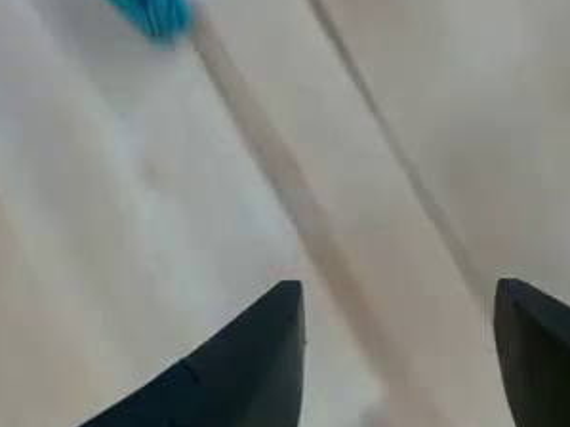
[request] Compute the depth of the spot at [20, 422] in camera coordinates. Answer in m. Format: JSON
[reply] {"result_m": 0.229}
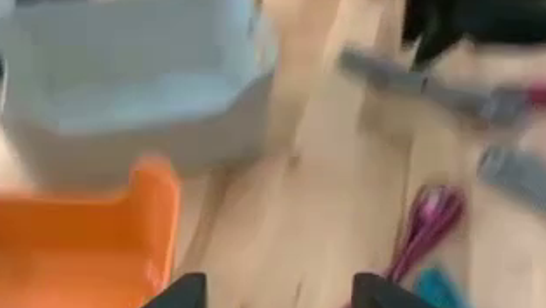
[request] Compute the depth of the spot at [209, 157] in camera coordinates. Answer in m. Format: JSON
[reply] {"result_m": 0.404}
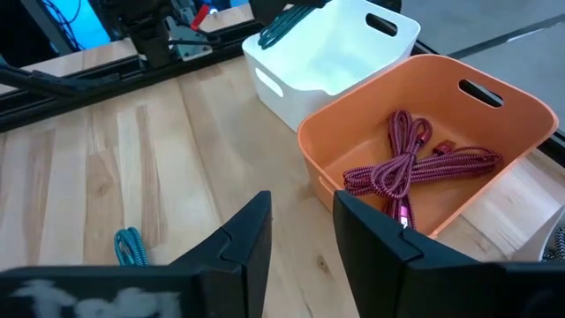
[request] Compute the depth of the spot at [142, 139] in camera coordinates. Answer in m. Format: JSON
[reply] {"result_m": 0.385}
